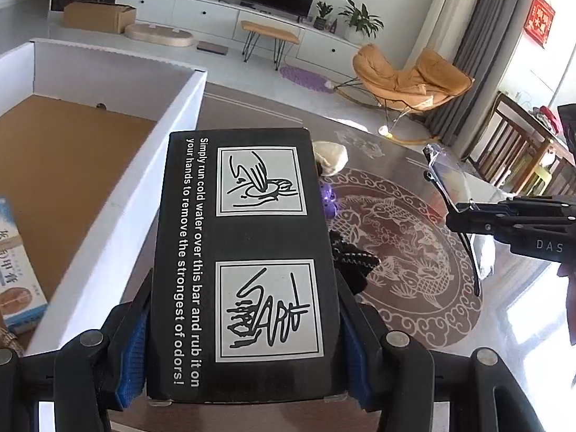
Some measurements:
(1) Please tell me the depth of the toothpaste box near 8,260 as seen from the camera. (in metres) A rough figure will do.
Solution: 0.21
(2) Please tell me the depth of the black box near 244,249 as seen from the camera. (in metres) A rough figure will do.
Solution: 0.10
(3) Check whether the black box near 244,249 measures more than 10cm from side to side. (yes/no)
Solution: No.
